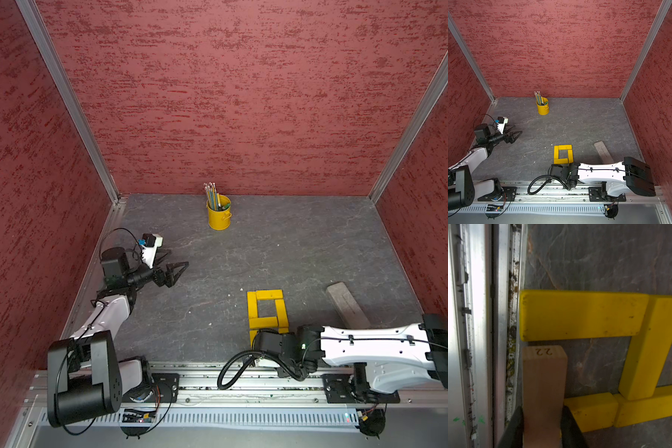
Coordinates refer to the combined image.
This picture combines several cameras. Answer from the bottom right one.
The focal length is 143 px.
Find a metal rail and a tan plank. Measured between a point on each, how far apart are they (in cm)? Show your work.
Metal rail: pixel (480, 320), depth: about 9.7 cm
Tan plank: pixel (544, 386), depth: about 8.3 cm
Difference in the image plane: about 5.6 cm
Depth difference = 9.7 - 8.3 = 1.4 cm
Total distance = sqrt(difference in the image plane^2 + depth difference^2) = sqrt(5.6^2 + 1.4^2) = 5.8 cm
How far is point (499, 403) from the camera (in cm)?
12.8
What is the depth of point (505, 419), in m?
0.136
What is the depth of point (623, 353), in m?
0.134
